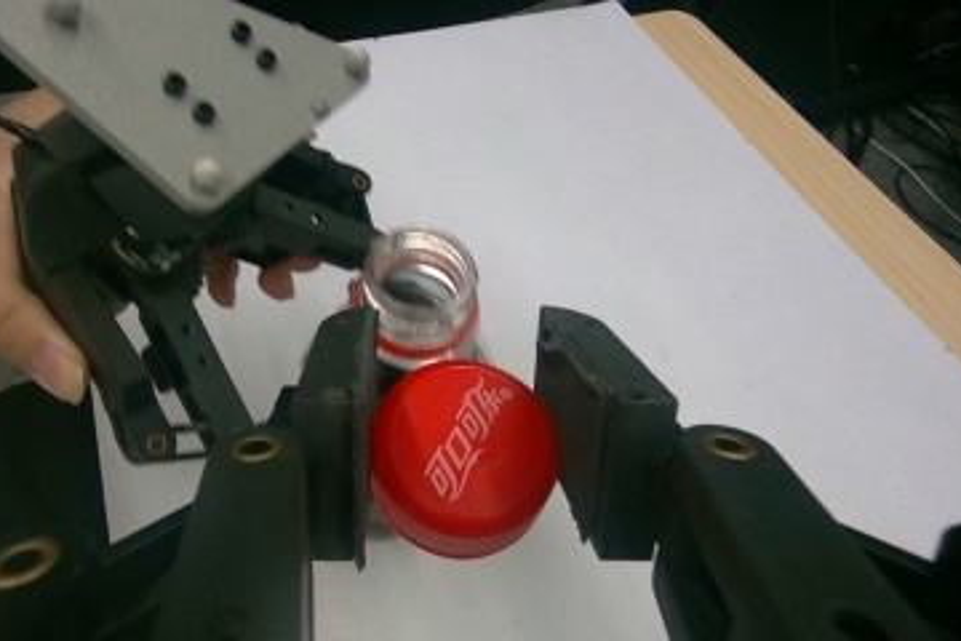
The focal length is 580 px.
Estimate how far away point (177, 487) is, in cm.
28.6
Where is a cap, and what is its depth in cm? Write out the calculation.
Location: (463, 458)
Edges: (465, 359), (465, 556)
Size in the image = 556 − 359 = 197 px
Real size ≈ 2.9 cm
Distance from the camera = focal length × real size / size in the image = 580 × 2.9 / 197 = 8.5 cm
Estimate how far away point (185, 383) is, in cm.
16.0
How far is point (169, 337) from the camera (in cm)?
15.5
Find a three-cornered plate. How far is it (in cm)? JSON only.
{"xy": [158, 78], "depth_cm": 11.0}
